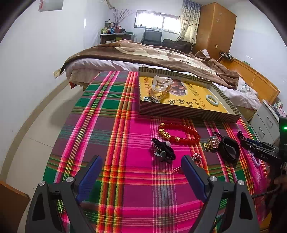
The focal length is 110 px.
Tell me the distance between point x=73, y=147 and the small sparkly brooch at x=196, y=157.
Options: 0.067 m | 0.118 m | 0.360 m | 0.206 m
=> 0.206 m
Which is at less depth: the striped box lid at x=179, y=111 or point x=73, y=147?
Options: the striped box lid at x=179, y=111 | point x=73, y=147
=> point x=73, y=147
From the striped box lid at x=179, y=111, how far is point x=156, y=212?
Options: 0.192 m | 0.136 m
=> 0.192 m
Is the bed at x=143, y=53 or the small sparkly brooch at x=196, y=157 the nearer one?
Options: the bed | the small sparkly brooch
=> the small sparkly brooch
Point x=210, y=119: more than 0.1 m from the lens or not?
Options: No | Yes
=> Yes
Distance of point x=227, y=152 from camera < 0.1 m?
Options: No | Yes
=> No
